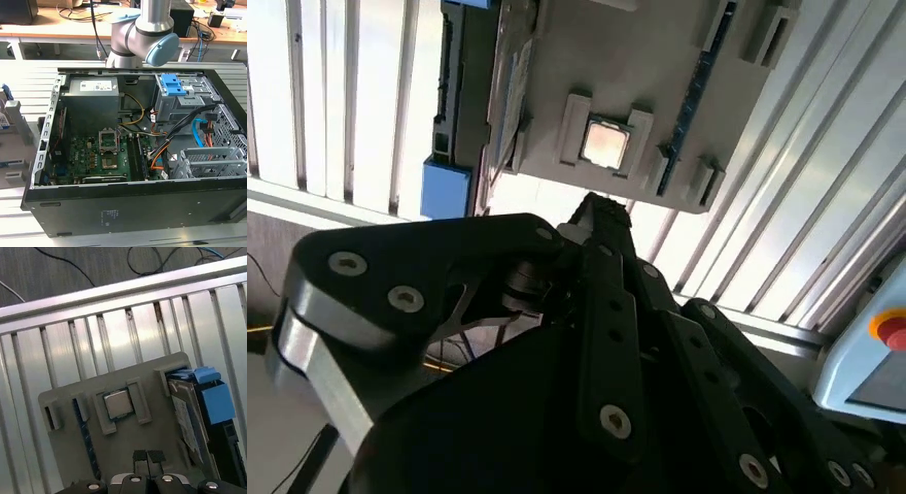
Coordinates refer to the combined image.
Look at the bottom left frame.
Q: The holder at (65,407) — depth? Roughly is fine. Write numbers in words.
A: thirty-four centimetres
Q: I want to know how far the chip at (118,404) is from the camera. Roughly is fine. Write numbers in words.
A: thirty-three centimetres
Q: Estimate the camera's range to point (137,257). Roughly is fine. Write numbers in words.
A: one hundred nineteen centimetres
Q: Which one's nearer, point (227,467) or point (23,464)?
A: point (227,467)
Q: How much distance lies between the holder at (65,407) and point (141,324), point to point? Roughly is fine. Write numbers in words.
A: fifteen centimetres
